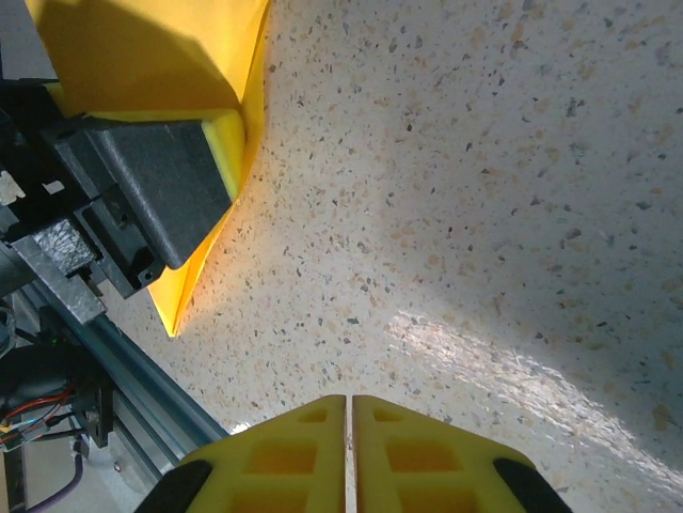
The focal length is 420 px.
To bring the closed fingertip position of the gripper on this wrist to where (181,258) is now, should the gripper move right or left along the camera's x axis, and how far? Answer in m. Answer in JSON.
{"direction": "left", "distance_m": 0.065}

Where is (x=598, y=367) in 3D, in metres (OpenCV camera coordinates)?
(0.064, 0.027, 0.104)

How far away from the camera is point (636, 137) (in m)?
0.095

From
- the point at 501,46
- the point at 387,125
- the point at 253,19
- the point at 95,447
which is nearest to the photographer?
the point at 501,46

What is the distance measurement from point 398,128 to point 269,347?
0.117m

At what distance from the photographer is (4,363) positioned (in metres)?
0.371

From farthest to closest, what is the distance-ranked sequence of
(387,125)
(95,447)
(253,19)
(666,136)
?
(95,447), (253,19), (387,125), (666,136)

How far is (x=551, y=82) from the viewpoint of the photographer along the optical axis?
105mm

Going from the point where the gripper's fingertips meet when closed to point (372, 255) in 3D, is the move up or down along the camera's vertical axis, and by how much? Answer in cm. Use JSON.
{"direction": "up", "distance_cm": 3.6}

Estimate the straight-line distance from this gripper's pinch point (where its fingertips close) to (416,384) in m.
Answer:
0.056

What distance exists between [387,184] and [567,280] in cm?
6.3

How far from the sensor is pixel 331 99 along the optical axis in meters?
0.156

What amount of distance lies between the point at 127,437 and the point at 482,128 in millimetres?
362

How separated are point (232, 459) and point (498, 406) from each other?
0.088 metres

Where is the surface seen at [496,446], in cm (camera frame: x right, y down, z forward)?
(2.5, 3.0, 6.7)

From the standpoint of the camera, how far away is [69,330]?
43.2 cm

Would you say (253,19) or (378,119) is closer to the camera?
(378,119)

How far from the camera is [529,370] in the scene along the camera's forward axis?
11.6 centimetres

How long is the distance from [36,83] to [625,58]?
0.702ft

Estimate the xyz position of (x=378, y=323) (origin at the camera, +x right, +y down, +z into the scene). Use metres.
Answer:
(0.013, 0.023, 0.151)

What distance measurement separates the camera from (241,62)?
178 millimetres

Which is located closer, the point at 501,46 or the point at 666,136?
the point at 666,136

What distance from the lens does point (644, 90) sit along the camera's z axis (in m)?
0.093

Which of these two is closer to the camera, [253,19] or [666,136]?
[666,136]

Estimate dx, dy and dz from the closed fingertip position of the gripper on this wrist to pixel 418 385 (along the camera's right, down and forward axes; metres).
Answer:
(0.024, 0.008, 0.049)

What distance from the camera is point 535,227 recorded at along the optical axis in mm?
112

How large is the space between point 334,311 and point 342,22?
0.350ft
